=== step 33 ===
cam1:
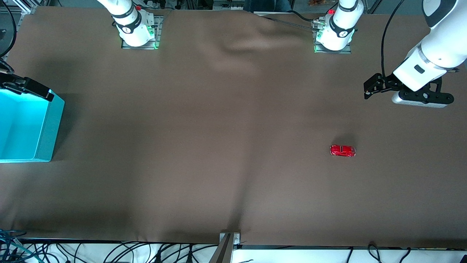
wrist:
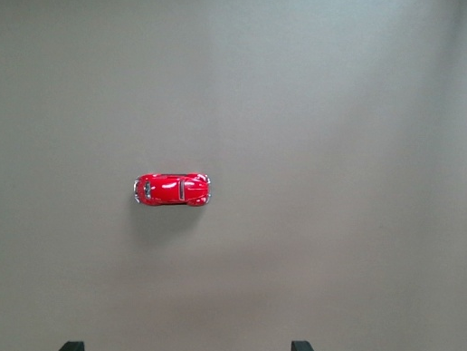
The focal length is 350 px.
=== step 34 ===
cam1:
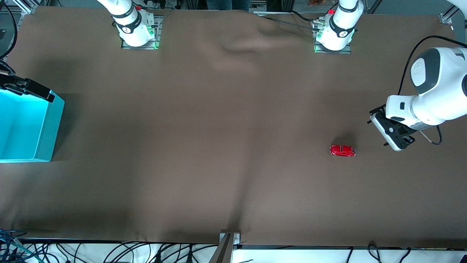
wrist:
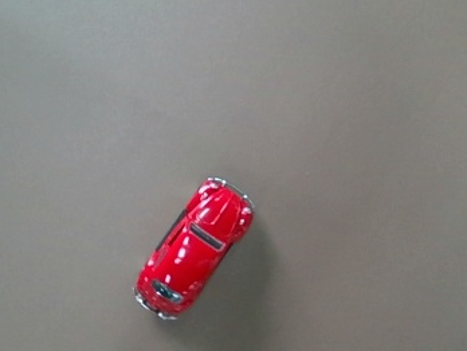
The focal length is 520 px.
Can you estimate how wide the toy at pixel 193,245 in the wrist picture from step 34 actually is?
Around 0.043 metres
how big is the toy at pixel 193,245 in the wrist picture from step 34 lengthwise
Around 0.108 metres
